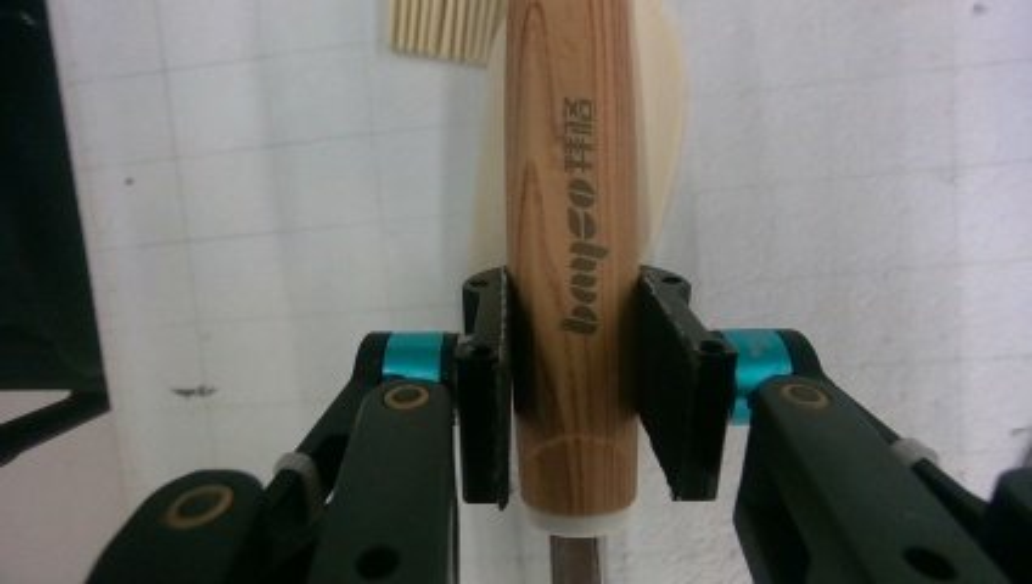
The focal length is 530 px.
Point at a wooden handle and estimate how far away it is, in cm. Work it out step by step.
Location: (570, 200)
Opposite edges: (510, 260), (639, 256)
Apparent size = sqrt((639 - 510)**2 + (260 - 256)**2) = 129 px
Real size ~ 2.1 cm
Depth = focal length * real size / apparent size = 530 * 2.1 / 129 = 8.6 cm
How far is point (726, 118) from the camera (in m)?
0.11
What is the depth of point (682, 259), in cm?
11.2
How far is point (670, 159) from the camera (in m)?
0.11
